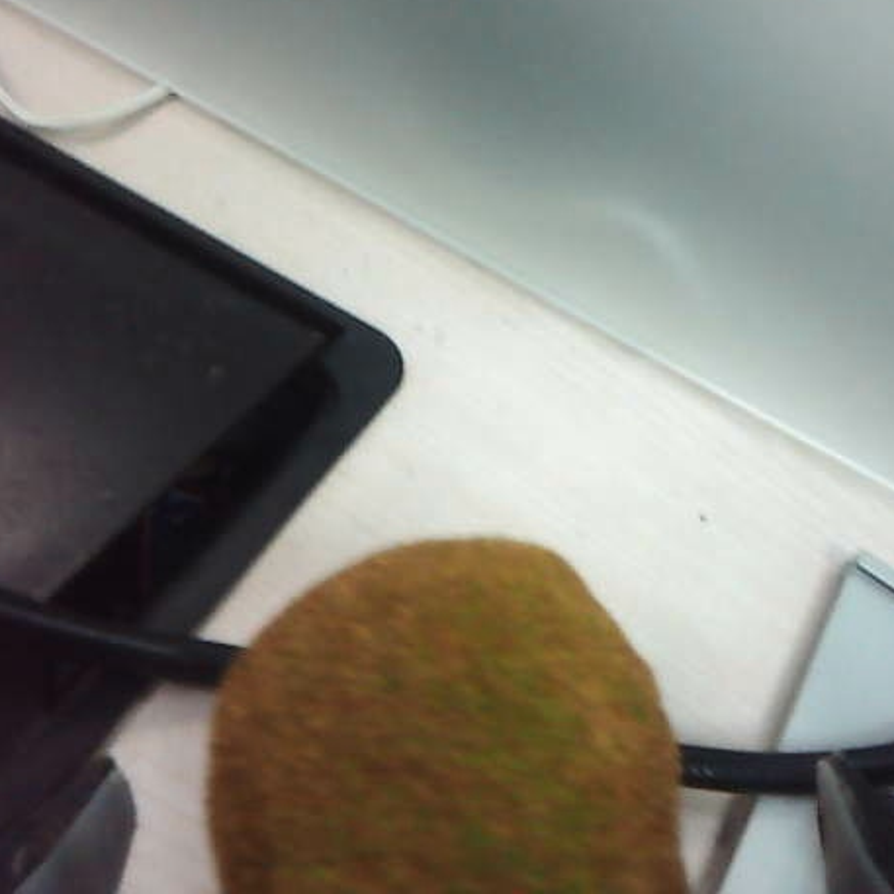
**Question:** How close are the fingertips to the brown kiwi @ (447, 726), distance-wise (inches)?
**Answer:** 0.2 in.

